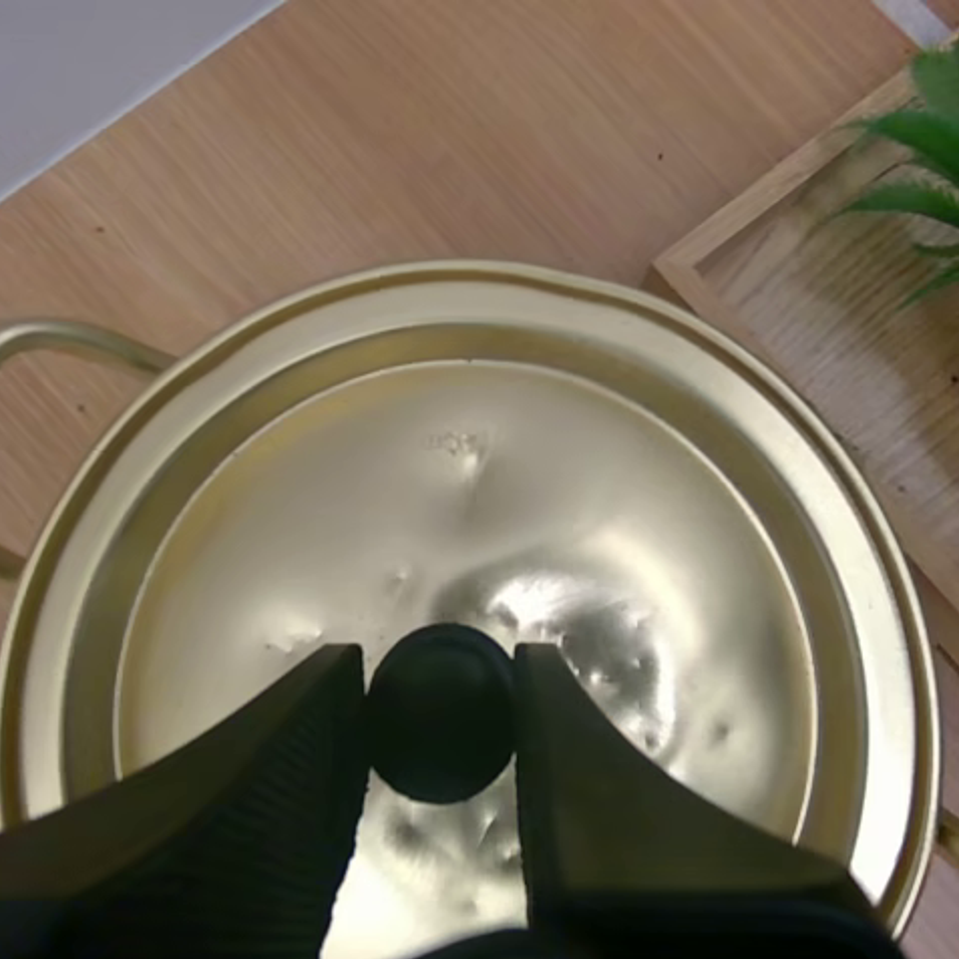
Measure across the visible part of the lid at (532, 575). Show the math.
Real size ≈ 16.2 cm
Edge pixels: (53, 519), (920, 622)
Size in the image = sqrt((920 - 53)^2 + (622 - 519)^2) = 873 px
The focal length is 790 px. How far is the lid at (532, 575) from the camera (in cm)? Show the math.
Depth = focal length * real size / size in the image = 790 * 16.2 / 873 = 14.7 cm
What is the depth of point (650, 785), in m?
0.08
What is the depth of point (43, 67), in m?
0.24
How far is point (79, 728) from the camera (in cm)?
14.6
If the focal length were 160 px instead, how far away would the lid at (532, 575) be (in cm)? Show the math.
Depth = focal length * real size / size in the image = 160 * 16.2 / 873 = 3.0 cm
